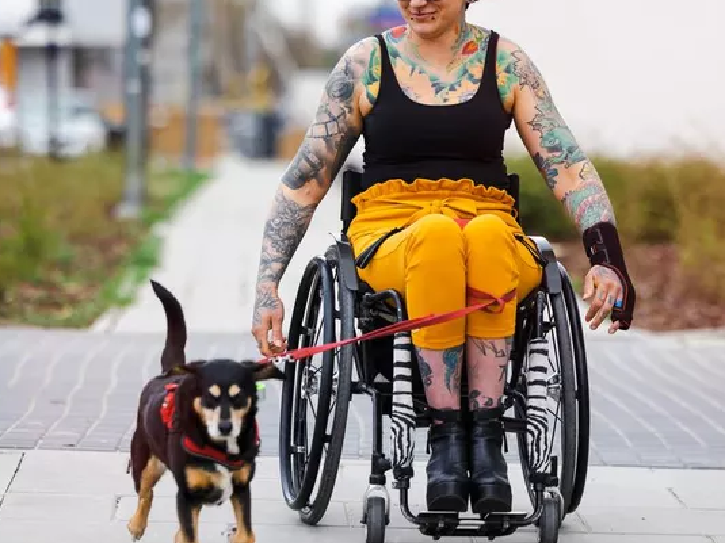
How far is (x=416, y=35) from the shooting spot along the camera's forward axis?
5.52 m

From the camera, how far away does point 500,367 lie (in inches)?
204

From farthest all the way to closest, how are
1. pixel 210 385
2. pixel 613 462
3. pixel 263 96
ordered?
pixel 263 96 > pixel 613 462 > pixel 210 385

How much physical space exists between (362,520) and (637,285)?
8.09 m

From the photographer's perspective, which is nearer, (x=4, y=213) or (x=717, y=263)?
(x=717, y=263)

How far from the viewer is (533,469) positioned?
533 centimetres

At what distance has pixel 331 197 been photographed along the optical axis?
25298 mm

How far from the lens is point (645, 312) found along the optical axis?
1216 cm

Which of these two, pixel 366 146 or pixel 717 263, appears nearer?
pixel 366 146

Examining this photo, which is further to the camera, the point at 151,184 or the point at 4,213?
the point at 151,184

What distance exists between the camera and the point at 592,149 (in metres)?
19.5

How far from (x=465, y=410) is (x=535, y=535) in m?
0.49

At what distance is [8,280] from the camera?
12.1 m

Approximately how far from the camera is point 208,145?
4611 cm

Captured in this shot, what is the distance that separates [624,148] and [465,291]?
17008 mm

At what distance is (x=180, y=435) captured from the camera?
4.64 metres

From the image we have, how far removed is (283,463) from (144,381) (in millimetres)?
2762

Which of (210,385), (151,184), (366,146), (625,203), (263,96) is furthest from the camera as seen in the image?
(263,96)

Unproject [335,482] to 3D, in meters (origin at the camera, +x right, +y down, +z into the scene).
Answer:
(-0.08, 0.63, 5.74)

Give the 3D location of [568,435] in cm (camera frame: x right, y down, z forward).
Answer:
(55, 44, 510)

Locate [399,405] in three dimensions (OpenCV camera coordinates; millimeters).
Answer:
(99, 362, 5177)

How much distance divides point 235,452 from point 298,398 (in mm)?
1104

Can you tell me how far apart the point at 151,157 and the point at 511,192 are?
3700cm
